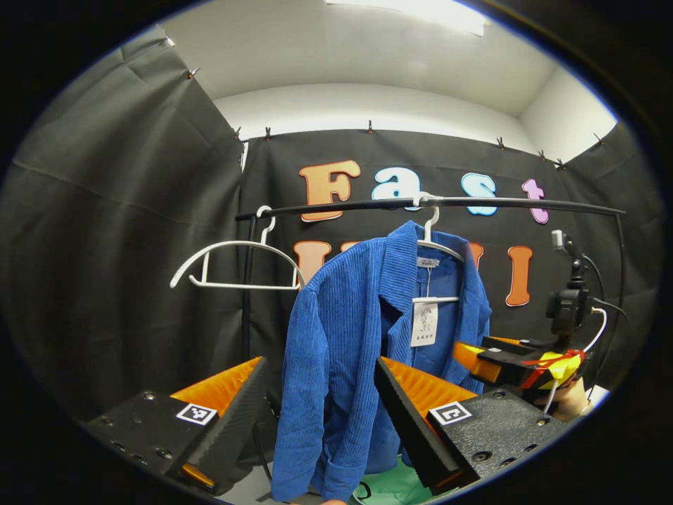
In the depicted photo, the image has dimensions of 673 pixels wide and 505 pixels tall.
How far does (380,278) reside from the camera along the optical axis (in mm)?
270

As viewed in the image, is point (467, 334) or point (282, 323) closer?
point (467, 334)

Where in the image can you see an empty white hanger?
(235, 263)

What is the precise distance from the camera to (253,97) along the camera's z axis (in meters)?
1.657

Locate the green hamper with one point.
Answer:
[392, 487]

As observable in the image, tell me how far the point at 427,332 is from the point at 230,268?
0.824 meters

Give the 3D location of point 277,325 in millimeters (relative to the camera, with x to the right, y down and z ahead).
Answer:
(-270, 389, 970)

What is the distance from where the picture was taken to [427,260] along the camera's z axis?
13.48 inches

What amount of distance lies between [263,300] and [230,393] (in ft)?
3.011

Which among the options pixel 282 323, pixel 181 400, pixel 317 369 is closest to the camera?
pixel 181 400

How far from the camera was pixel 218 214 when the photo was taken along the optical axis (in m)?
0.828

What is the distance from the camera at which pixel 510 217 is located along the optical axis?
0.772 metres

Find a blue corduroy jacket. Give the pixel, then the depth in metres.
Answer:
[347, 330], 0.264 metres

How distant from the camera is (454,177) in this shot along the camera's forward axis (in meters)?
0.879

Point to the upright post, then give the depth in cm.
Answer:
[247,294], 43.0 cm

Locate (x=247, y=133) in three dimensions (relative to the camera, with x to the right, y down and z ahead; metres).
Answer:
(-0.537, -0.835, 1.119)

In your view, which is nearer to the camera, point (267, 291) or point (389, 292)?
point (389, 292)

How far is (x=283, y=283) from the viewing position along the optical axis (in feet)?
3.169

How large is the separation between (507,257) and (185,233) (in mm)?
1237

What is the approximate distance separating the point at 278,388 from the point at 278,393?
4.3 centimetres

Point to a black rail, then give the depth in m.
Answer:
[508,203], 0.293 m

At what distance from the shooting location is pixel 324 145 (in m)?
1.026
